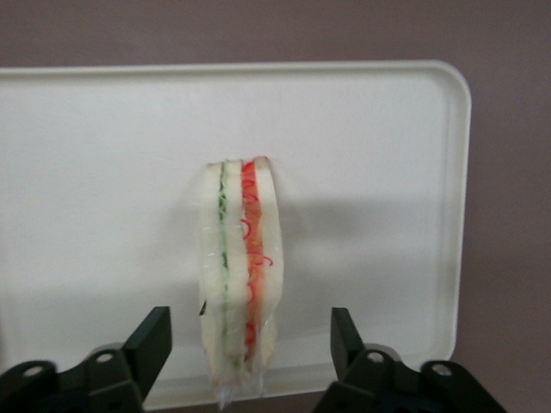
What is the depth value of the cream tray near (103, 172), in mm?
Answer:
244
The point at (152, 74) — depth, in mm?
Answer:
236
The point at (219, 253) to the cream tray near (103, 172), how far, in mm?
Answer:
114
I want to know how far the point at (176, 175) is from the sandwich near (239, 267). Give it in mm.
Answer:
94
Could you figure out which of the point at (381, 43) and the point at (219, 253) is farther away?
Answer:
point at (381, 43)
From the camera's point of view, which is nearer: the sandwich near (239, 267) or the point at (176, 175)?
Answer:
sandwich near (239, 267)
